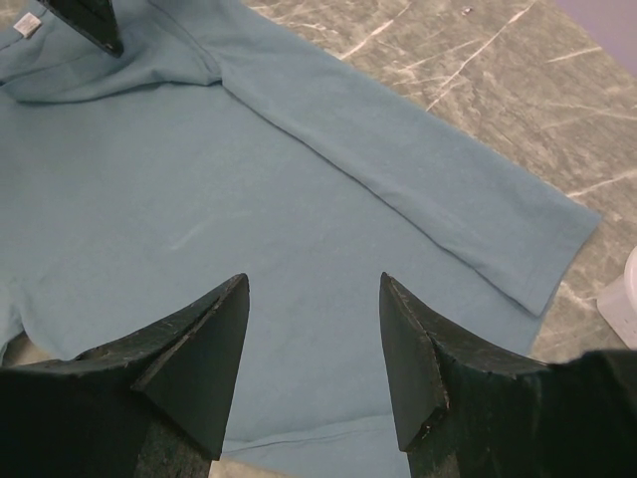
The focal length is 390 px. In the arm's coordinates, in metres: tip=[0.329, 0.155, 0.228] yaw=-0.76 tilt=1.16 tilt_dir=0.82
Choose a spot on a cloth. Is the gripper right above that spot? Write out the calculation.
Cloth: pixel (211, 154)
Going straight down, the gripper lands at: (325, 324)
Offset right in the picture ≈ -0.119 m
Offset up in the picture ≈ 0.170 m
Picture right, in the arm's axes = (cos(yaw), sin(yaw)) = (cos(-0.76), sin(-0.76)) = (0.725, -0.689)
Picture up, in the arm's axes = (-sin(yaw), cos(yaw)) = (0.689, 0.725)
Move = offset right * picture right + offset up * picture up = -0.119 * (0.725, -0.689) + 0.170 * (0.689, 0.725) = (0.031, 0.205) m
New position = tip + move = (0.329, 0.155) + (0.031, 0.205) = (0.360, 0.360) m
Distance to move = sqrt(0.031^2 + 0.205^2) = 0.207 m
Lined up (within 0.02 m)? 0.207 >= 0.02, so no
